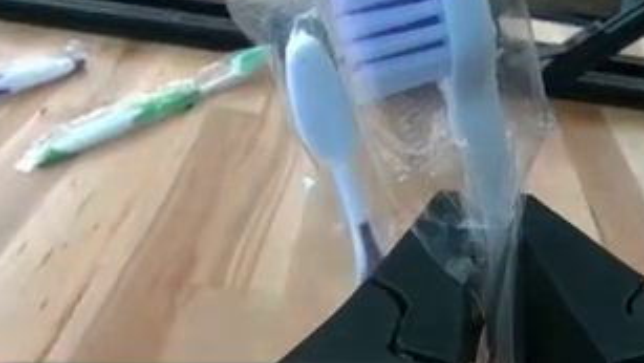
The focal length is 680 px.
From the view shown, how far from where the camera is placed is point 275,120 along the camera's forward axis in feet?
1.566

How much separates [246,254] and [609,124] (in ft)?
1.052

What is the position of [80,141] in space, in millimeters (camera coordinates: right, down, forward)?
(-141, -25, 428)

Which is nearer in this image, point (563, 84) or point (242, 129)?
point (242, 129)

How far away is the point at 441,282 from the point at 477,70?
1.03 inches

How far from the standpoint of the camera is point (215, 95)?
50.1 cm

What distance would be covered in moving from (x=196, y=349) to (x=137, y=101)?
0.687ft

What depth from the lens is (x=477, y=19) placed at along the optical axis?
0.263 feet

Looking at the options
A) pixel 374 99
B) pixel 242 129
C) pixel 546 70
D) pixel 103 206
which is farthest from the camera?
pixel 546 70

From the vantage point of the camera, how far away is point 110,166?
417mm

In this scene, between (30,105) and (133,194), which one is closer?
(133,194)

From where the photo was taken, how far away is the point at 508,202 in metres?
0.084

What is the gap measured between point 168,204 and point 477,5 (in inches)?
13.02

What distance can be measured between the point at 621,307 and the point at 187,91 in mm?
444

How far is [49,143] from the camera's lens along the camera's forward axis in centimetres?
42.3

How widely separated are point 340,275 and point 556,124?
250 millimetres

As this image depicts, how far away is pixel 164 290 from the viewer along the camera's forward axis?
338 mm

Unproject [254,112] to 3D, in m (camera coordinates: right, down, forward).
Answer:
(-0.045, -0.049, 0.486)

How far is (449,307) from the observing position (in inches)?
2.73

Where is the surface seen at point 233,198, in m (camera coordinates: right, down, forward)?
(-0.048, 0.009, 0.401)

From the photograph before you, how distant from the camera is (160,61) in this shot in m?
0.536

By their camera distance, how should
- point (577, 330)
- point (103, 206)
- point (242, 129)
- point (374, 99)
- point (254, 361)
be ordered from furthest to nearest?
point (242, 129), point (103, 206), point (254, 361), point (374, 99), point (577, 330)
